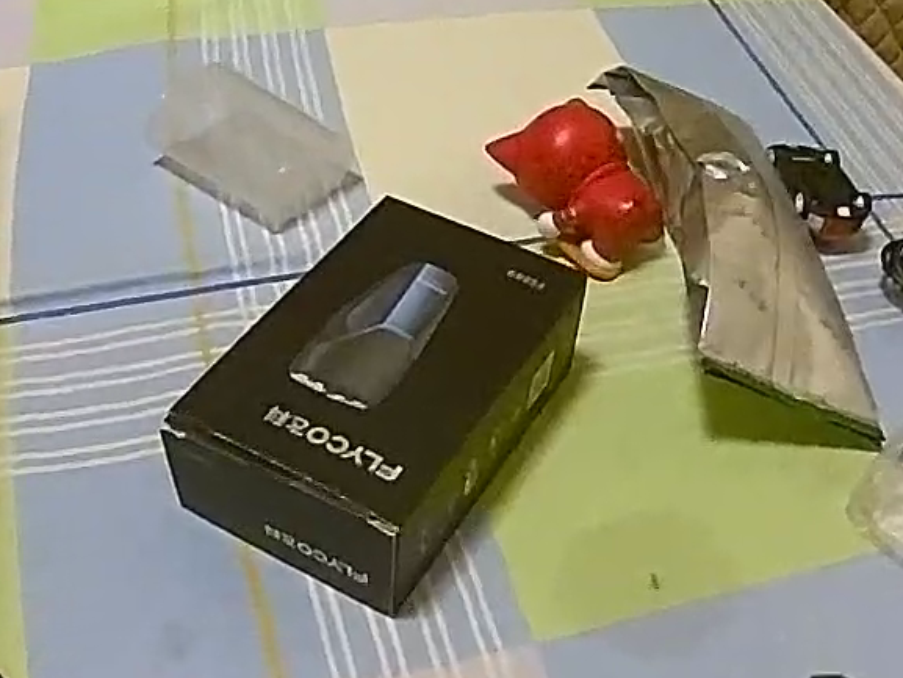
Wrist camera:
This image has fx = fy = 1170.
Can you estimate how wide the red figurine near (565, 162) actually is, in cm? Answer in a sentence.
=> The true width of the red figurine near (565, 162) is 3.8 centimeters.
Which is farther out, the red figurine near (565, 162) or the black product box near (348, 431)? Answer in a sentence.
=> Of the pair the red figurine near (565, 162) and the black product box near (348, 431), the one farther out is the red figurine.
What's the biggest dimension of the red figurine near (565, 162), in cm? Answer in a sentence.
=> Lengthwise, the red figurine near (565, 162) comes in at around 6.5 centimeters.
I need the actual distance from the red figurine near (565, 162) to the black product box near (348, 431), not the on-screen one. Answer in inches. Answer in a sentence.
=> The actual distance between the red figurine near (565, 162) and the black product box near (348, 431) is close to 6.8 inches.
